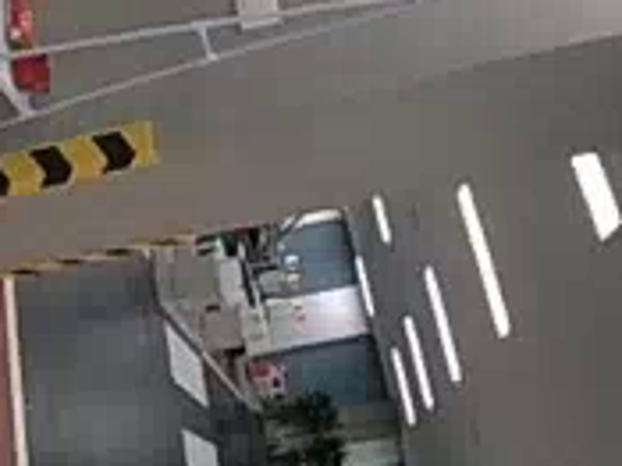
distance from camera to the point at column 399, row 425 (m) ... 15.28
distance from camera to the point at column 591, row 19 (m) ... 2.21
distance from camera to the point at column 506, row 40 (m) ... 2.20
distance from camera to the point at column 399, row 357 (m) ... 12.49
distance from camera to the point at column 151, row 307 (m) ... 6.25
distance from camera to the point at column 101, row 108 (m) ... 2.18
